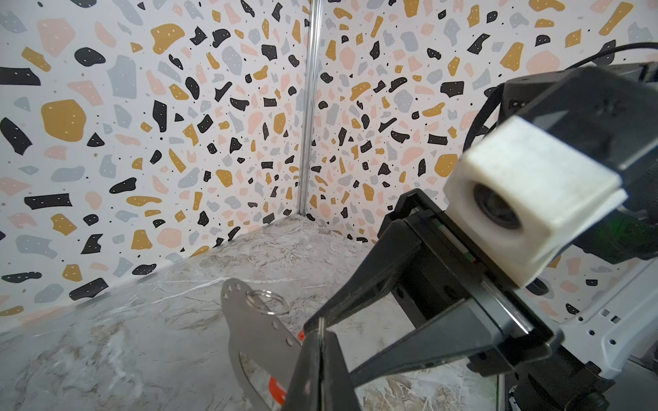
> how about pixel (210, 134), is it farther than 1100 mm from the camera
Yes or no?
no
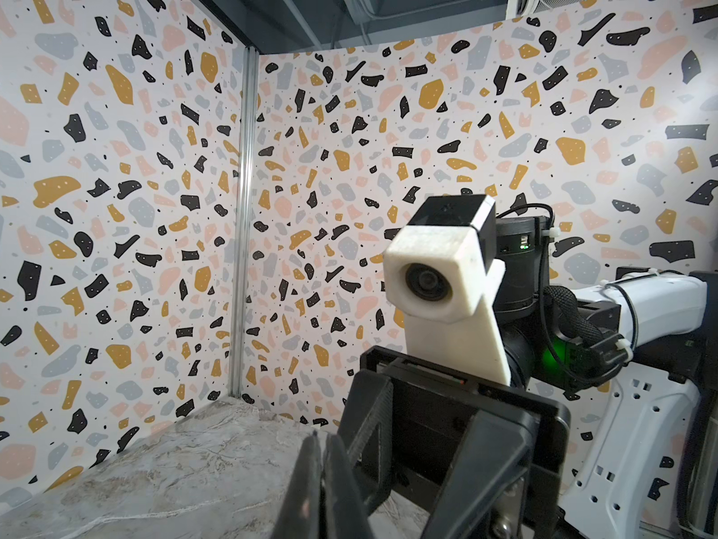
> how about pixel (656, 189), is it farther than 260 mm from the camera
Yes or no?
yes
